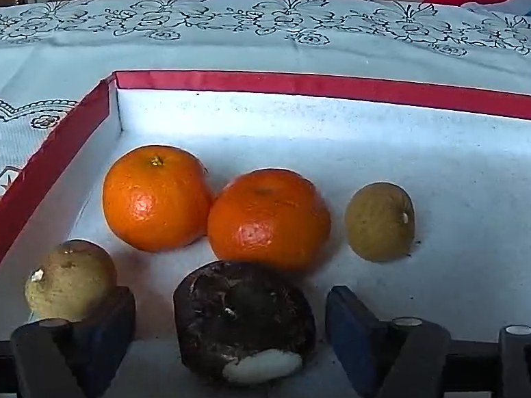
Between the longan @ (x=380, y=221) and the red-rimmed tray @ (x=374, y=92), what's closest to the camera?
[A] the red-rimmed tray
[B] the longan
B
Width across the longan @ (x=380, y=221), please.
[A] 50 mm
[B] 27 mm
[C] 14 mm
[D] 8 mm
B
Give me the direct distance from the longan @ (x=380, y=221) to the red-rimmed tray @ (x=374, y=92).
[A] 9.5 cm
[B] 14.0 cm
A
